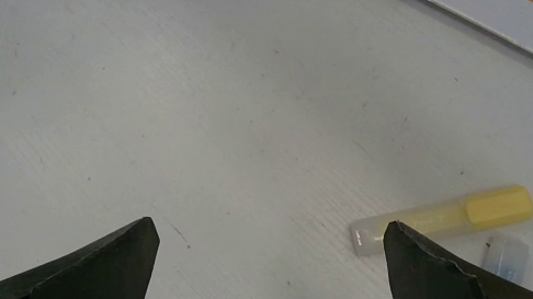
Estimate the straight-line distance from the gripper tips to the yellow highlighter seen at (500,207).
From the end effector fingertips to the yellow highlighter it is 7.3 inches.

